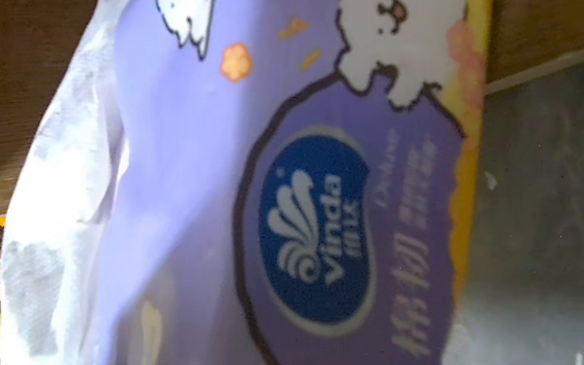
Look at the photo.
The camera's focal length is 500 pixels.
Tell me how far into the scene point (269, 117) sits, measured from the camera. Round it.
Maybe 8 centimetres.
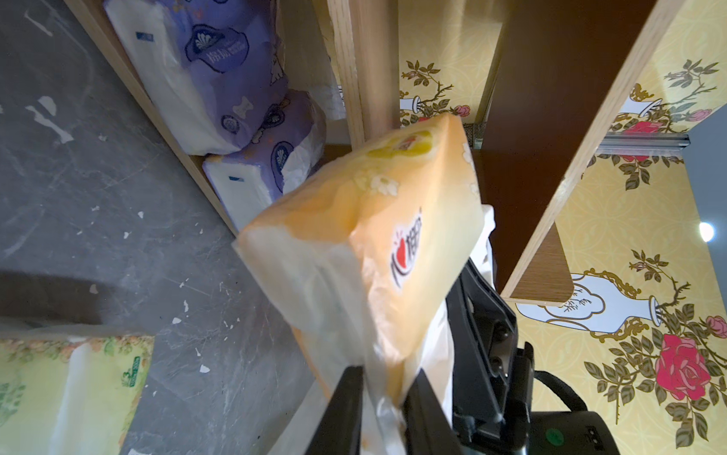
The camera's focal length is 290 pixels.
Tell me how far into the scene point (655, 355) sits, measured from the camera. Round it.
Maybe 63 centimetres.
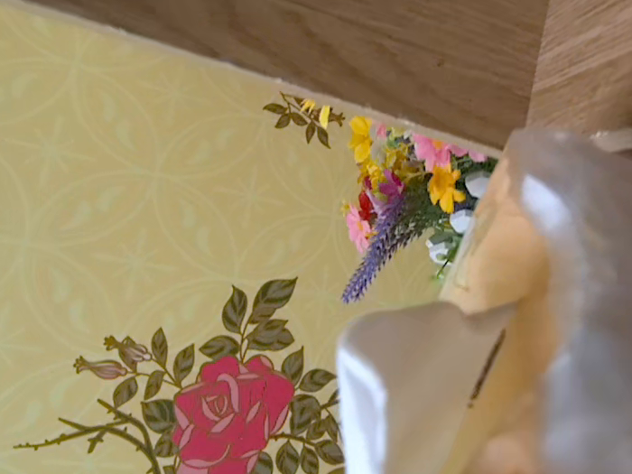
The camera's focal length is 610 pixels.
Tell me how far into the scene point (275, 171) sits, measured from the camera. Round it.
Maybe 77 centimetres.
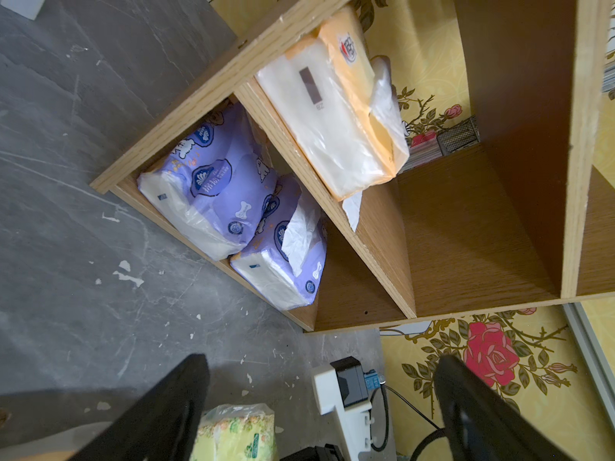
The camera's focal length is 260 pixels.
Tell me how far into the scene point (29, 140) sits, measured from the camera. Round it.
Maybe 20 centimetres.
